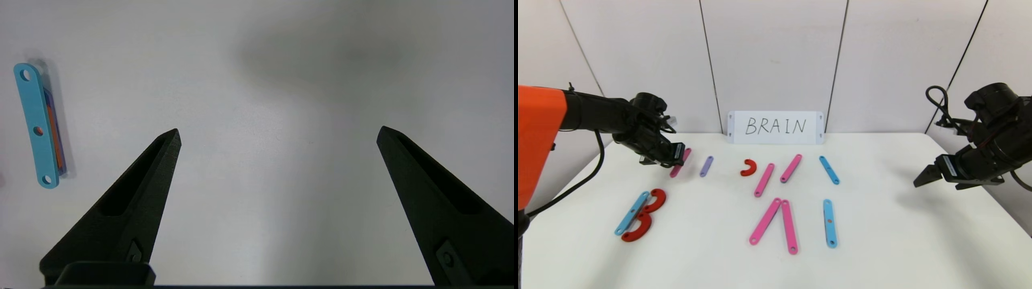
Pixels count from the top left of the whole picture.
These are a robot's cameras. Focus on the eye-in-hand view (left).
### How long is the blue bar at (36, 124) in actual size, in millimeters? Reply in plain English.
close to 117 mm

